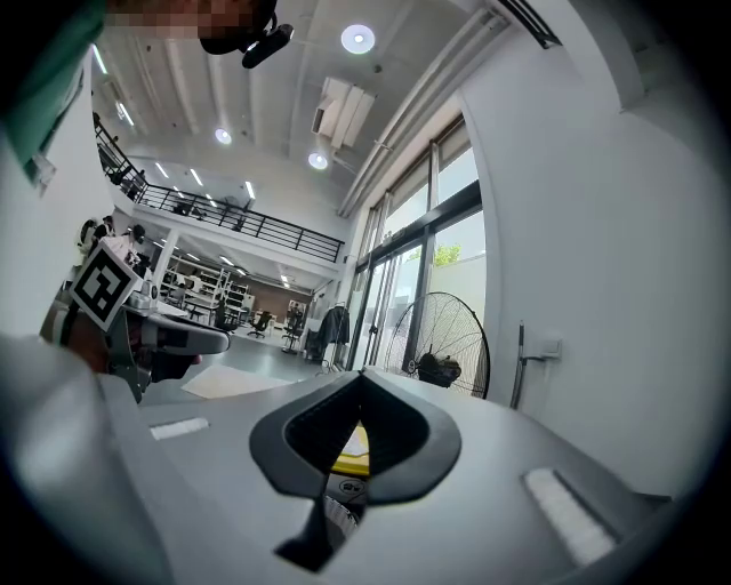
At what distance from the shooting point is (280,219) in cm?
482.7

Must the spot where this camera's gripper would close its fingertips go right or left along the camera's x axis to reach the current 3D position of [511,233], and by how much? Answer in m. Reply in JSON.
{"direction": "right", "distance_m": 0.886}

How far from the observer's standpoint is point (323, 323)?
11.167 feet

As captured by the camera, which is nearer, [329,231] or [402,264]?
[402,264]

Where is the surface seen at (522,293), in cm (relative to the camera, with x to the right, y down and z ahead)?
(82.0, 2.4, 68.9)

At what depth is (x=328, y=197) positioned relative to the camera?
514.6 centimetres

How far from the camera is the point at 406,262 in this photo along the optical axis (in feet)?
7.936

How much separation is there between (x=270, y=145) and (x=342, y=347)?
19.734 ft

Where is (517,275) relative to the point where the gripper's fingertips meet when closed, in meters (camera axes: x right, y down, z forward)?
(0.838, -0.118, 0.623)

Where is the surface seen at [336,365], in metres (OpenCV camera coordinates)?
(-0.559, 1.817, 3.895)

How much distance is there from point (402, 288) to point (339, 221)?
13.011ft

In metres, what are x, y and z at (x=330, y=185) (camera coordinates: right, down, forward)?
(-0.934, -3.273, 5.044)

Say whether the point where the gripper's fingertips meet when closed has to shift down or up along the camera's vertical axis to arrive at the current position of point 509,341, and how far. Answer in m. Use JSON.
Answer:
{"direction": "down", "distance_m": 0.208}

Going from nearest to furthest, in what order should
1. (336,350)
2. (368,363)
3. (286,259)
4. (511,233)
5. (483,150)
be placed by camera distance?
(511,233), (483,150), (368,363), (336,350), (286,259)

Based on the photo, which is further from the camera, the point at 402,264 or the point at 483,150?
the point at 402,264

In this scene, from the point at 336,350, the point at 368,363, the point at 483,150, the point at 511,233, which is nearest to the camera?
the point at 511,233

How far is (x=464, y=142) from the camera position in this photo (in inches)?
67.75

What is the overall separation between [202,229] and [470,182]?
6.337m

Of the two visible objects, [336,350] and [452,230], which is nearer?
[452,230]

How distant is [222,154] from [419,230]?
6372 millimetres

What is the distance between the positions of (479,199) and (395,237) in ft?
4.731

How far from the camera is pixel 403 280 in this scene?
7.629ft

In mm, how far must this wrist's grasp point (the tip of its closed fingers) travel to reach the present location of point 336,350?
4083

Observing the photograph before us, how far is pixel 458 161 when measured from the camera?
1.774 meters

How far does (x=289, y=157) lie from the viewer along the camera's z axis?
4.225m

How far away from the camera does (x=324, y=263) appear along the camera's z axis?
507.0cm

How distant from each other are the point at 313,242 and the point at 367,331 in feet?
11.107
